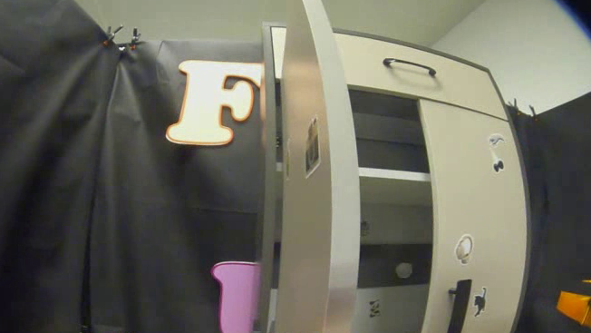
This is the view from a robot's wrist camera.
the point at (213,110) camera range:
71.6 cm
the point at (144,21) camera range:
152.9 cm
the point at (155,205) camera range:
62.6 cm
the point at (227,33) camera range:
157.1 cm
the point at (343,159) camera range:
14.8 cm
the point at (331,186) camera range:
14.5 cm
